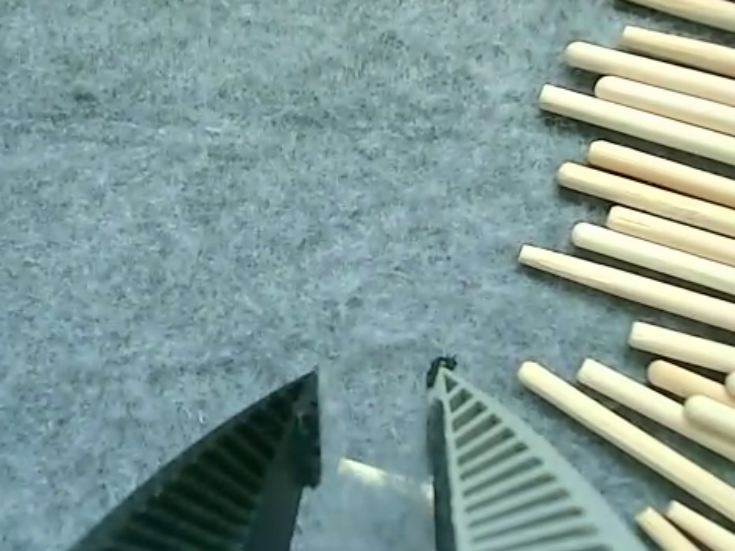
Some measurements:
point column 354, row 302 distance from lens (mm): 165
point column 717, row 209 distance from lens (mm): 155
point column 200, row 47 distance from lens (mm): 185
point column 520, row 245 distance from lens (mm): 162
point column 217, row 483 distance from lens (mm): 103
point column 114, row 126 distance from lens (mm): 184
